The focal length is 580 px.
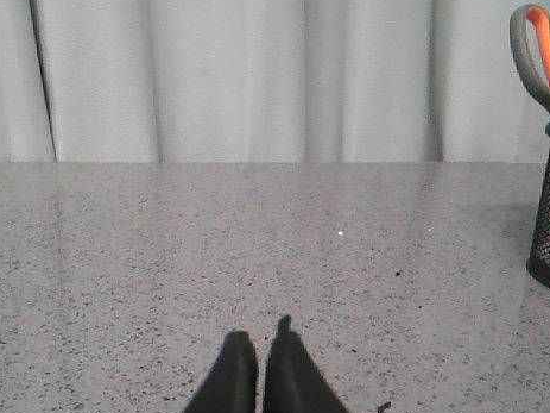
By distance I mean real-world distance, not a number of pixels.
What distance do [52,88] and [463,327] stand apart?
460mm

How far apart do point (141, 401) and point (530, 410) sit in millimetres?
172

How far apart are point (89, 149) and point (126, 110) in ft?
0.192

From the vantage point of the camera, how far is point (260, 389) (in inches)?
9.70

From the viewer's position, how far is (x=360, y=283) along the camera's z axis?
373 millimetres

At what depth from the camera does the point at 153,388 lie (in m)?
0.269

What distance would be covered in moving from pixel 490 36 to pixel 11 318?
20.75 inches

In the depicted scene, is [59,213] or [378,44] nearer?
[59,213]

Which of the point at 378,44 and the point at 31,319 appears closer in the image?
the point at 31,319

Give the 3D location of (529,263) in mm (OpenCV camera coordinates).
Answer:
(170, 38, 398)

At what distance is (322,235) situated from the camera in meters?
0.449

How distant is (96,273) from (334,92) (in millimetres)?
358

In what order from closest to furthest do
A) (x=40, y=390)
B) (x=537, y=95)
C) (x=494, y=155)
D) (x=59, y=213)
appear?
(x=40, y=390) < (x=537, y=95) < (x=59, y=213) < (x=494, y=155)

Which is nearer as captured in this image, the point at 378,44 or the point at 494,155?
the point at 378,44

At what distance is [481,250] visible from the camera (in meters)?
0.429

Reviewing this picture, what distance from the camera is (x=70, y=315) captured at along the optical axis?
327 mm

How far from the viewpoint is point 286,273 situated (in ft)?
1.264

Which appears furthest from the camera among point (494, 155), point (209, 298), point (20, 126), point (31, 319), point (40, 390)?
point (494, 155)

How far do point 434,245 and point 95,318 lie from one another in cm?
24.5

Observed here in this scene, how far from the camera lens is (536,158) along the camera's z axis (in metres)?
0.663

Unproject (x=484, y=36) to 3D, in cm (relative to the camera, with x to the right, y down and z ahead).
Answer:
(21.7, -17.6, 61.7)

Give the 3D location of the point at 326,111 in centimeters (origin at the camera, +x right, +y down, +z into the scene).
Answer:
(5.6, -10.5, 64.8)

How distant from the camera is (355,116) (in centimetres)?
63.1
